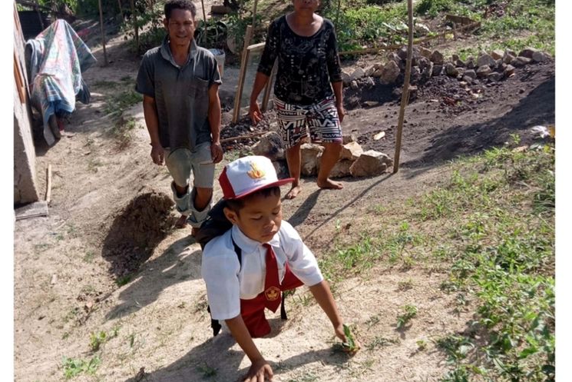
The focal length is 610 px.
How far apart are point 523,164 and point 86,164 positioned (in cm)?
545

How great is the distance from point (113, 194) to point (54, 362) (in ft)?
9.50

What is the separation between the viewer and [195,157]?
466 cm

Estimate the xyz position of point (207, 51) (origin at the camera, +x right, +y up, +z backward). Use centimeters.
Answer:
(-58, 103, -454)

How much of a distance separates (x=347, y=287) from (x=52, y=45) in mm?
7033

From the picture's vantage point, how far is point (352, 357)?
3.00 m

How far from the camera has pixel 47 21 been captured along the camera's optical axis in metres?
14.7

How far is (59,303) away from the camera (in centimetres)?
521

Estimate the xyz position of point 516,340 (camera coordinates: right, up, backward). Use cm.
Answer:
(101, -65, -269)

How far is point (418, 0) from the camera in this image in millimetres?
12285

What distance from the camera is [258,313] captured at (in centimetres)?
319

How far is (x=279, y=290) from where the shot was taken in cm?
309

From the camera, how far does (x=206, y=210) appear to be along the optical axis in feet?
16.0

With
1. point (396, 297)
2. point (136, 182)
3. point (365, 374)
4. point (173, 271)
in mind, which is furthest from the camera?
point (136, 182)

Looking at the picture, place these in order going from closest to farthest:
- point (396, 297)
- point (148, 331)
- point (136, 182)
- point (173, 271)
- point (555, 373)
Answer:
point (555, 373)
point (396, 297)
point (148, 331)
point (173, 271)
point (136, 182)

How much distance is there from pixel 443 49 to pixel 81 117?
18.3 ft

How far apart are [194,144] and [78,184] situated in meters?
3.24

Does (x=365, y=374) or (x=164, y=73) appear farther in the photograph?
(x=164, y=73)

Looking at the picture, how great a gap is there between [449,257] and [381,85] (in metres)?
5.10

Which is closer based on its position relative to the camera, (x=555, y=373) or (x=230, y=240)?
(x=555, y=373)

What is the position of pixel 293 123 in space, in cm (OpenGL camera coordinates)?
(6, 56, -510)

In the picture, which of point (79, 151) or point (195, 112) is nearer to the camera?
point (195, 112)

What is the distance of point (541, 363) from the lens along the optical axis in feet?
8.30
